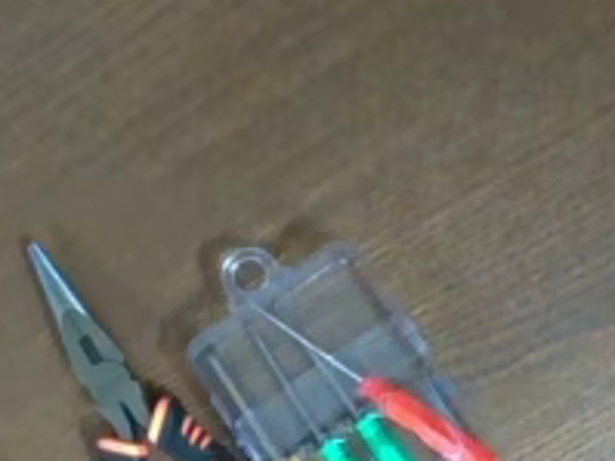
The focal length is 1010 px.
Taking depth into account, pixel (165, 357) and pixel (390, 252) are 9 centimetres apart.
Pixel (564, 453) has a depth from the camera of 35 centimetres.
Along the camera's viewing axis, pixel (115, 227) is 38 centimetres out.
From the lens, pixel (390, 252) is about 37 centimetres away.
